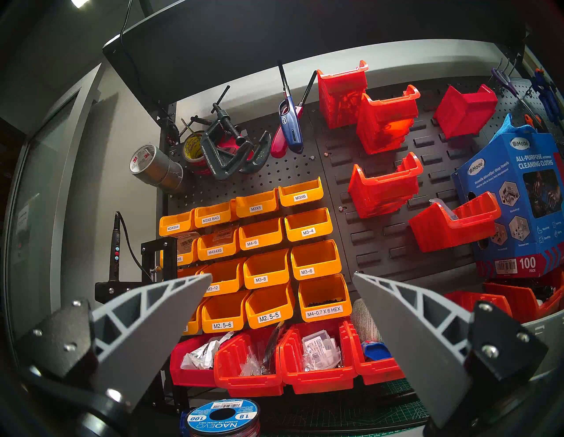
Prompt: depth from camera for the point at (411, 61)
Measure in centimeters. Tell me briefly.
Response: Roughly 71.0 cm.

Prompt: How far is the point at (147, 336) from me, looking through this camera, in centimeters? Tell me briefly.
Response: Approximately 6.7 cm.

Prompt: From this vantage point, how far off is the point at (357, 149), in centimeters? Tell me briefly.
Response: 52.9 cm or so.

Prompt: How far would I have to move to get from the point at (150, 326) to the point at (357, 149) in a straight line, in centimeters? Tell me briefly.
Response: It's about 56.0 cm.

